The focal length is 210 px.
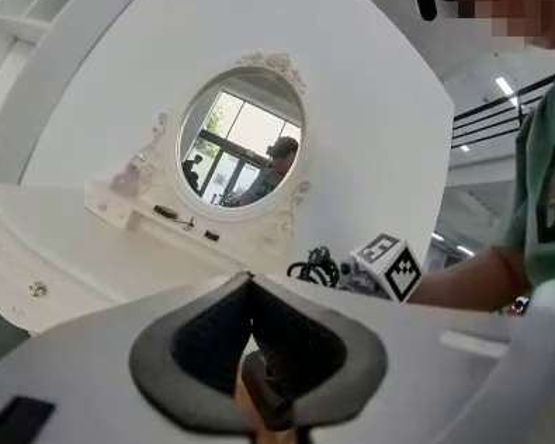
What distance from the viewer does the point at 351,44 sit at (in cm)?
83.9

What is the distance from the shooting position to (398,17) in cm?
324.0

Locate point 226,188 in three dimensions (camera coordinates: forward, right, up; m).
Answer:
(0.767, -0.187, 0.120)

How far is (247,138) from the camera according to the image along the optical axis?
77.6 cm

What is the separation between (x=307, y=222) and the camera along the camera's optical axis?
33.46 inches

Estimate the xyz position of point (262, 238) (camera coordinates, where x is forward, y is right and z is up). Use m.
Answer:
(0.778, -0.055, -0.059)

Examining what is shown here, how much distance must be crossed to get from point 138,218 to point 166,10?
101.8 cm

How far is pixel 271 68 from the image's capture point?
2.352ft

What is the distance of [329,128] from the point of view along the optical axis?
0.842 m

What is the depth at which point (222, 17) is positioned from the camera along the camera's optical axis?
68.1 centimetres

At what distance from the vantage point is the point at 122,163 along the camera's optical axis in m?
0.676

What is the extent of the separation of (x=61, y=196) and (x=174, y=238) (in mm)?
414

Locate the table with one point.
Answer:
(59, 233)

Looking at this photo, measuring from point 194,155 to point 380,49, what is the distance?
1140mm

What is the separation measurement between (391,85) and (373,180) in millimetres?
544

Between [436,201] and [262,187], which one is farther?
[436,201]

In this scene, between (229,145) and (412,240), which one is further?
(412,240)
